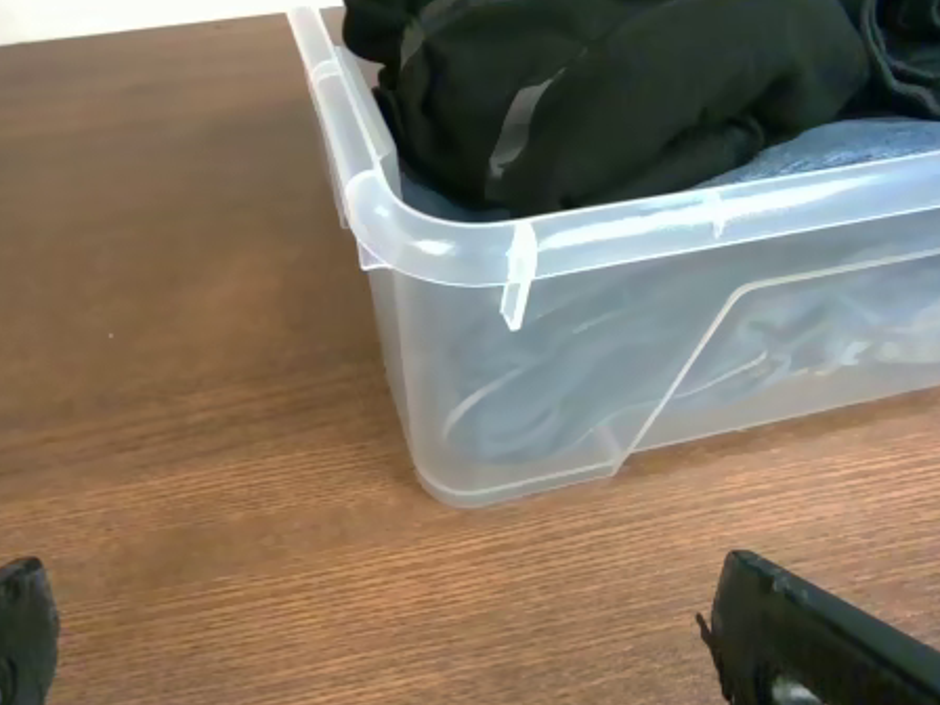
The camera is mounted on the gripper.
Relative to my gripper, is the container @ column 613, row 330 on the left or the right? Right
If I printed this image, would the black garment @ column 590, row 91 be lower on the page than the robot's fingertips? No
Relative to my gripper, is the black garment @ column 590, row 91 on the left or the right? Right
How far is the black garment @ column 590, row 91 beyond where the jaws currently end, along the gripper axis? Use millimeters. About 146 mm
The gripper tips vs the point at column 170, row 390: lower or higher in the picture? Lower
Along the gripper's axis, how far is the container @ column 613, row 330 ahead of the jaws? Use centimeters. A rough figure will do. About 9 cm
